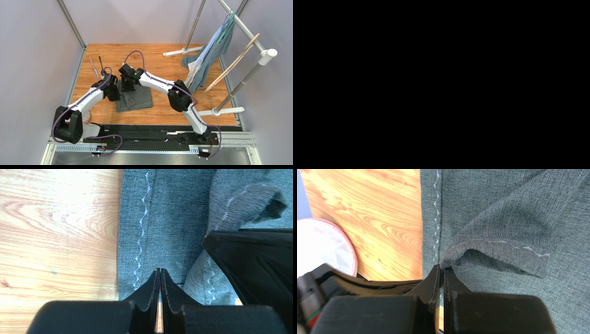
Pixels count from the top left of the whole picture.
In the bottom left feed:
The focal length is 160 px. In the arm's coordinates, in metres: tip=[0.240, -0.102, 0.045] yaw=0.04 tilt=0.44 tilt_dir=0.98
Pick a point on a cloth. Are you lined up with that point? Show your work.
Cloth: pixel (167, 217)
Spot straight below the gripper: (152, 253)
Gap right in the image ≈ 0.018 m
Gap up in the image ≈ 0.039 m
Image right, in the arm's axes = (cos(yaw), sin(yaw)) = (cos(0.04), sin(0.04)) = (0.999, 0.040)
Image up, in the arm's axes = (-sin(yaw), cos(yaw)) = (-0.040, 0.999)
Move = gap right · image right + gap up · image up = 0.018 · (0.999, 0.040) + 0.039 · (-0.040, 0.999) = (0.016, 0.040) m
Goal = tip + move = (0.240, -0.102) + (0.016, 0.040) = (0.256, -0.062) m
Length of the move = √(0.016² + 0.040²) = 0.043 m
Lined up (within 0.02 m)? 0.043 ≥ 0.02, so no
